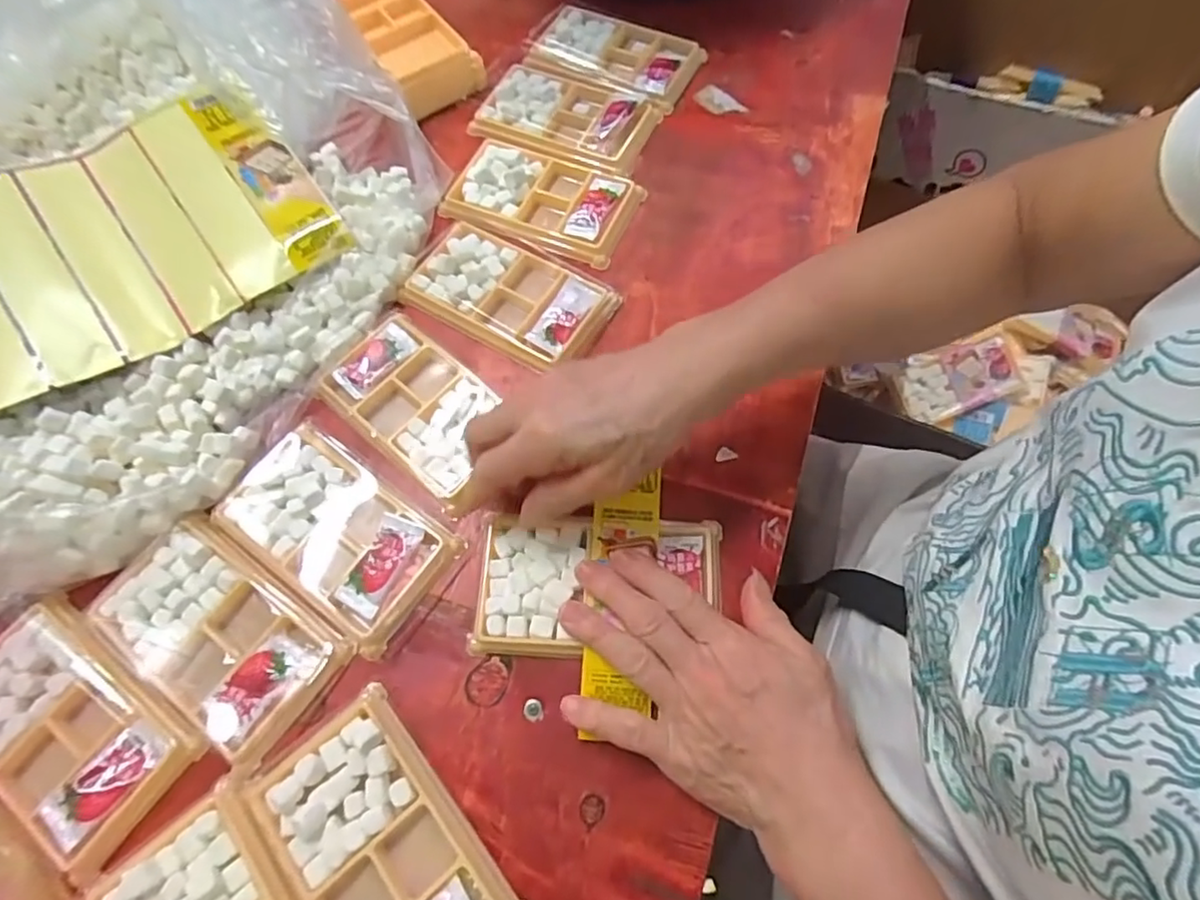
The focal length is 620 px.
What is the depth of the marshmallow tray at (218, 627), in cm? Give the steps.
Edges: (133, 561), (301, 714)
Physical span: about 12.7 cm
Span in the image = sqrt((301 - 133)^2 + (714 - 561)^2) = 227 px
Depth = focal length * physical span / span in the image = 620 * 12.7 / 227 = 34.7 cm
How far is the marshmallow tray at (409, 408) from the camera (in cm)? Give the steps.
Edges: (338, 361), (470, 472)
Physical span: about 11.1 cm
Span in the image = sqrt((470 - 338)^2 + (472 - 361)^2) = 172 px
Depth = focal length * physical span / span in the image = 620 * 11.1 / 172 = 40.0 cm
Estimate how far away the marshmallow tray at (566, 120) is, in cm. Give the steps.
Edges: (488, 95), (647, 140)
Physical span: about 13.2 cm
Span in the image = sqrt((647 - 488)^2 + (140 - 95)^2) = 165 px
Depth = focal length * physical span / span in the image = 620 * 13.2 / 165 = 49.6 cm
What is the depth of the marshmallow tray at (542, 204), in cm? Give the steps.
Edges: (460, 172), (625, 229)
Physical span: about 13.0 cm
Span in the image = sqrt((625 - 460)^2 + (229 - 172)^2) = 175 px
Depth = focal length * physical span / span in the image = 620 * 13.0 / 175 = 46.1 cm
